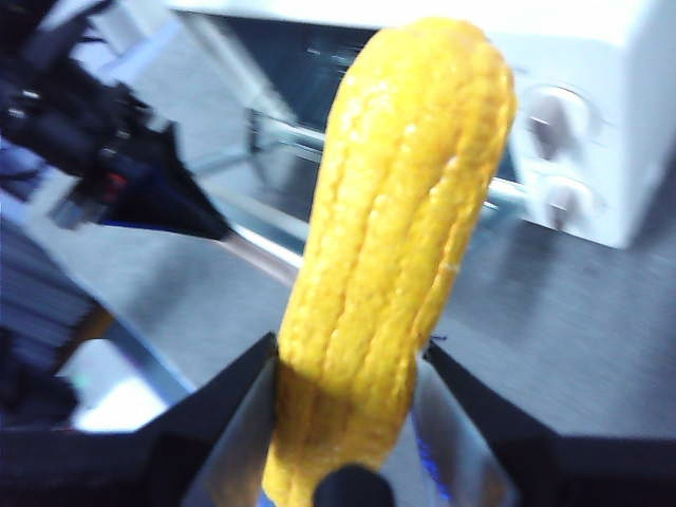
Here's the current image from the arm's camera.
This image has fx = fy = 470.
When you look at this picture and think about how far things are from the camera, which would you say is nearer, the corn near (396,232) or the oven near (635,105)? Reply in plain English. That's the corn.
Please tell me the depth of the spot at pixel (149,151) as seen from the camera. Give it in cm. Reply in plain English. It's roughly 30.7cm from the lens.
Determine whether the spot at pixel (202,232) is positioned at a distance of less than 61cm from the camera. Yes
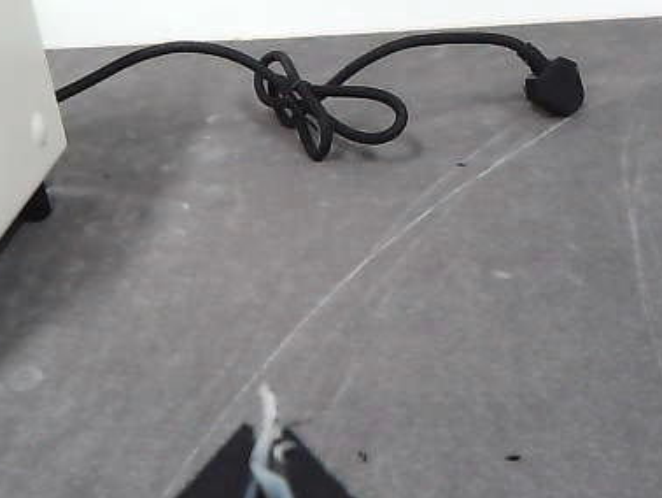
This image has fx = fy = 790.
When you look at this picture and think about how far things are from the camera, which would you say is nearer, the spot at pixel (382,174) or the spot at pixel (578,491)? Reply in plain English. That's the spot at pixel (578,491).
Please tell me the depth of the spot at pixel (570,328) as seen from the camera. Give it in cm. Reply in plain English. It's roughly 34.5cm from the lens.
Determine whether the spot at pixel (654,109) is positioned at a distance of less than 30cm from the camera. No
